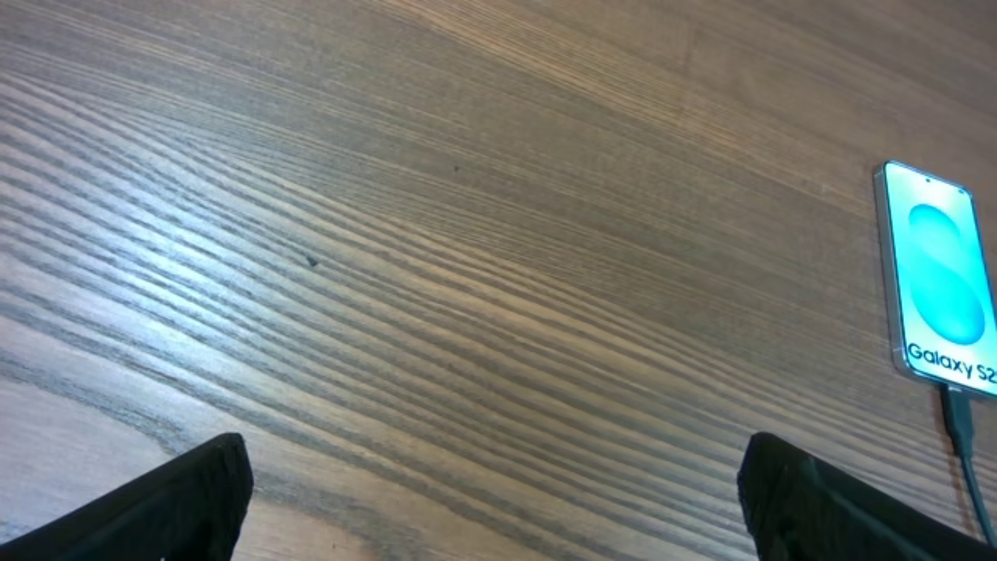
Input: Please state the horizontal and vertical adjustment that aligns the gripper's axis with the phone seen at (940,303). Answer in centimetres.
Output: It's 25.8 centimetres right and 6.8 centimetres down in the gripper's frame.
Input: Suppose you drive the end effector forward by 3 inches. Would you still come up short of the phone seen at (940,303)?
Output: Yes.
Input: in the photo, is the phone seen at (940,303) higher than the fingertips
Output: Yes.
